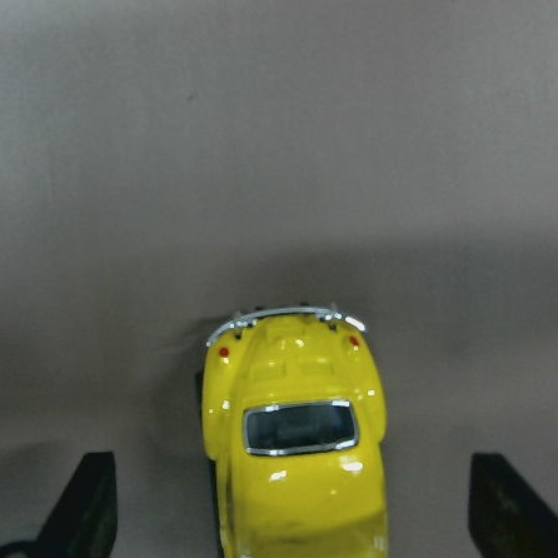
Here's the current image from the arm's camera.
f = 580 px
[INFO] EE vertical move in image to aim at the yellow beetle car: up
